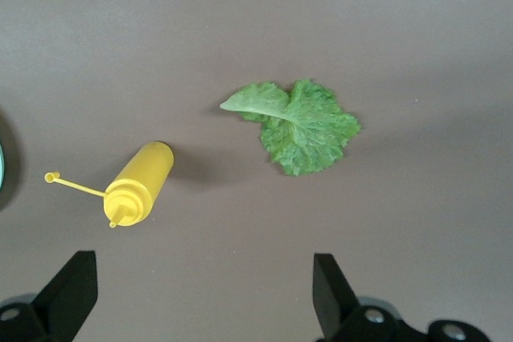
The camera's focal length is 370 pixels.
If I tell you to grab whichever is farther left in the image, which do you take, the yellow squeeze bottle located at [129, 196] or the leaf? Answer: the yellow squeeze bottle
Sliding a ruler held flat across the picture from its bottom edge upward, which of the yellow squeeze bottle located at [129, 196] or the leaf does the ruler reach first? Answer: the yellow squeeze bottle
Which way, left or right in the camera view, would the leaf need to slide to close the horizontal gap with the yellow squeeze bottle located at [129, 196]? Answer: left
